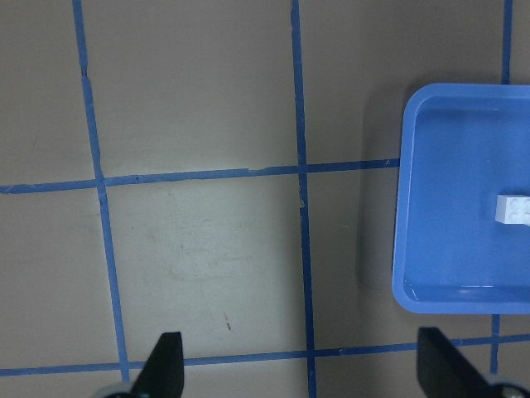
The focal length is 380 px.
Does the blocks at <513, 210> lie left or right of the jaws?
right
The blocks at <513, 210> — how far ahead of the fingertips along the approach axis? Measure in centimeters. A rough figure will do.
30 centimeters
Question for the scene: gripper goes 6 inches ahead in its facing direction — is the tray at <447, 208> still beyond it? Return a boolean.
true
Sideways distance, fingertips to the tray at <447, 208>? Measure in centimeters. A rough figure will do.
right by 20 centimeters
